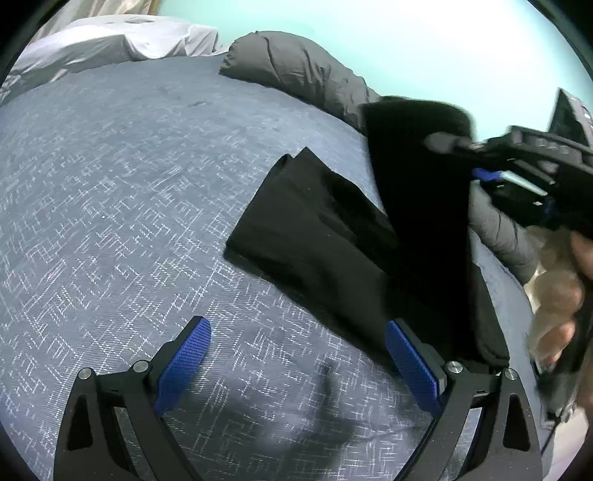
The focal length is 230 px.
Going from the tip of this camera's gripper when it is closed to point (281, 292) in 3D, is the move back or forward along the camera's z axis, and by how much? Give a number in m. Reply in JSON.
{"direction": "forward", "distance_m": 0.046}

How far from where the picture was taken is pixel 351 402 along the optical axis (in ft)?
0.47

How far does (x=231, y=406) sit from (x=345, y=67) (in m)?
0.96

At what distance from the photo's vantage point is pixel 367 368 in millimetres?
171

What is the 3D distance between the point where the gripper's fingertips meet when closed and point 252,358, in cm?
4.7

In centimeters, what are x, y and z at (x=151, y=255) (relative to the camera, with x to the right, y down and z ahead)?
(-10.0, 0.6, 13.4)

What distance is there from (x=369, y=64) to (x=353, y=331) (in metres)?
1.14

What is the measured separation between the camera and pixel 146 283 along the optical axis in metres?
0.12

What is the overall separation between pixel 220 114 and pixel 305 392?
41.0 centimetres

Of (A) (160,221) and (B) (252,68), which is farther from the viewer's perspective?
(B) (252,68)

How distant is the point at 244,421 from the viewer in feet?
0.34

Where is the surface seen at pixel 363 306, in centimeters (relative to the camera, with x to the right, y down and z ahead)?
(5.2, 4.6, 16.4)

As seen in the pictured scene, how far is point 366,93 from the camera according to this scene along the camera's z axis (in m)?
0.65

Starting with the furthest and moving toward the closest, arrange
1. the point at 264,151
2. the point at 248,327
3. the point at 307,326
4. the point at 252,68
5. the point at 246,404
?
the point at 252,68 > the point at 264,151 > the point at 307,326 > the point at 248,327 > the point at 246,404

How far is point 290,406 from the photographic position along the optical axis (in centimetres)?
12.3

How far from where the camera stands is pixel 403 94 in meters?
0.80

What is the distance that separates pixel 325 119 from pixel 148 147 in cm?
54.9

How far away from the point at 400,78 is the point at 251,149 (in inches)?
38.70

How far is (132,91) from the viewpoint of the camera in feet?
0.83

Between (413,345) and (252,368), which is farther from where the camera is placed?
(252,368)

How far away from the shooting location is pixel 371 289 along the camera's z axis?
0.556ft

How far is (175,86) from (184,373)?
1.707 ft

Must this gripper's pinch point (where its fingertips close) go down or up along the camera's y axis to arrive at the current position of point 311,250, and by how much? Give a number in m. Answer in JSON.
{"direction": "up", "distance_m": 0.032}

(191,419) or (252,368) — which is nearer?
(191,419)

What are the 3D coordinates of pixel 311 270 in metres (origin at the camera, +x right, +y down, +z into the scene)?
(0.011, 0.017, 0.161)

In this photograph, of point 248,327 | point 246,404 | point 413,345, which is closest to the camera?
point 413,345

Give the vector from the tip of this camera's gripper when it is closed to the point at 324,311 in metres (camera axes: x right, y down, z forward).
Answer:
(0.025, 0.021, 0.055)
